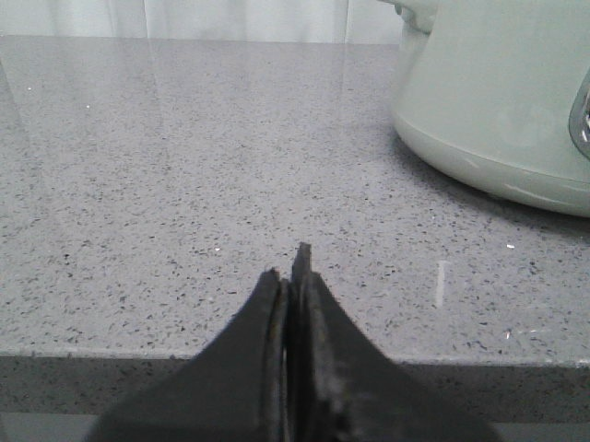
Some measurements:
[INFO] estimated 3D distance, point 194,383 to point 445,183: 28 centimeters
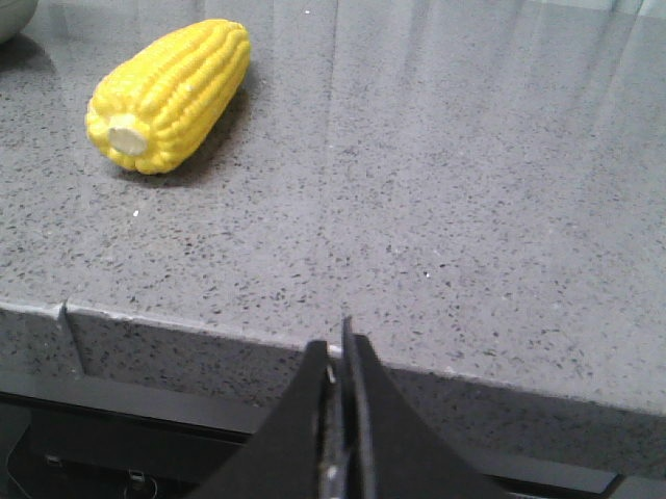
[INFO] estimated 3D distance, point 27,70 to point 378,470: 37 centimeters
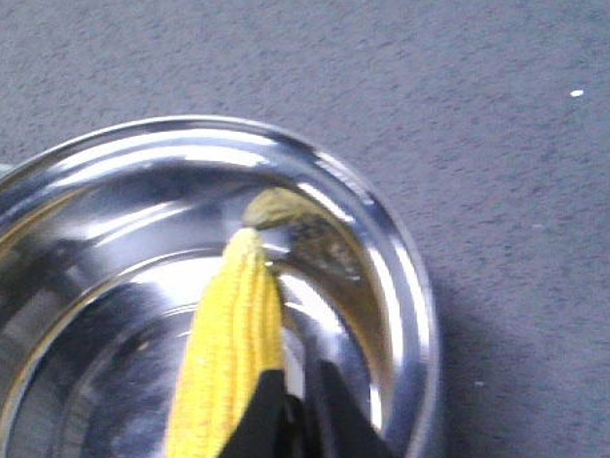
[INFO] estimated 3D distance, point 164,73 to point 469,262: 30 centimeters
